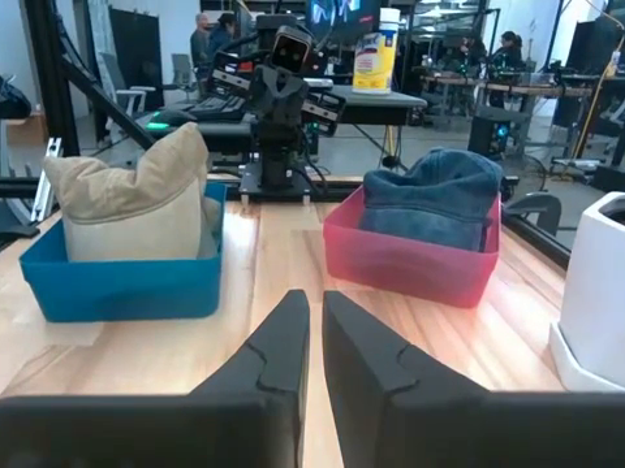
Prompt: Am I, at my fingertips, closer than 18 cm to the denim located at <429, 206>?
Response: no

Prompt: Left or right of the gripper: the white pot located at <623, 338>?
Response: Hmm, right.

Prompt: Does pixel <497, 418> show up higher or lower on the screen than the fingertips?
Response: Pixel <497, 418> is lower in the picture.

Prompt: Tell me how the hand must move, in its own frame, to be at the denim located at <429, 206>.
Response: The TCP reaches the denim located at <429, 206> after a tool-frame translation of 16.9 cm to the right, 8.5 cm down and 38.4 cm forward.

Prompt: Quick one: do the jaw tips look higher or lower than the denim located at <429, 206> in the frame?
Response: In the frame, the jaw tips appear lower than the denim located at <429, 206>.

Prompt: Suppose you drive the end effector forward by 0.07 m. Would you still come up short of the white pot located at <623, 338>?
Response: yes

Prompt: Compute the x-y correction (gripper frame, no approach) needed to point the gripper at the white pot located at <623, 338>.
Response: Go 22.8 cm to the right and 11.1 cm down.

